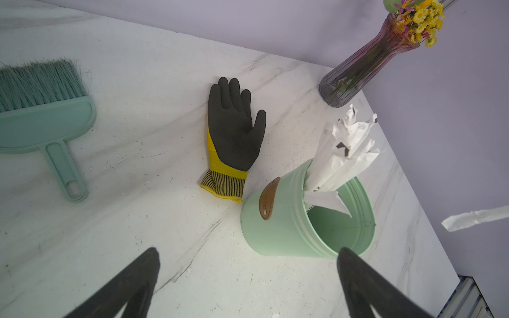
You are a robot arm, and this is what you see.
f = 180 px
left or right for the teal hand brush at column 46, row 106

Easy: left.

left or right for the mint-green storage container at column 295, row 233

Easy: right.

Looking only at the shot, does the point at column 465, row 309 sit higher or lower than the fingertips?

The point at column 465, row 309 is lower in the shot.

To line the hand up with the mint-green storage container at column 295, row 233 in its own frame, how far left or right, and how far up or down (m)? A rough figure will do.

Shift 0.05 meters right and 0.06 meters down.

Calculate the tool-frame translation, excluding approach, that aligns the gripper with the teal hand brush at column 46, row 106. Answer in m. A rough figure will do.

It's 0.27 meters left and 0.04 meters up in the gripper's frame.

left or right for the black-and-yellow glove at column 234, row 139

Easy: left.

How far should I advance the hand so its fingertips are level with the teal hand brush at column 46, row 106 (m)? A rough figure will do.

The teal hand brush at column 46, row 106 is 0.17 meters ahead.

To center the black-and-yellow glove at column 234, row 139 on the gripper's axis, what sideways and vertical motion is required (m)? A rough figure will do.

Shift 0.03 meters left and 0.04 meters down.

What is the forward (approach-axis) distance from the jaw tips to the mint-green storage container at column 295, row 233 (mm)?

70 millimeters forward.

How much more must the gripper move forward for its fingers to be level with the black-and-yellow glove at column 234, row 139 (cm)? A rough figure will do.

25 centimeters more.

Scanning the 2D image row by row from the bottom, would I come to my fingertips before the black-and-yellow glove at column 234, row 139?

Yes.

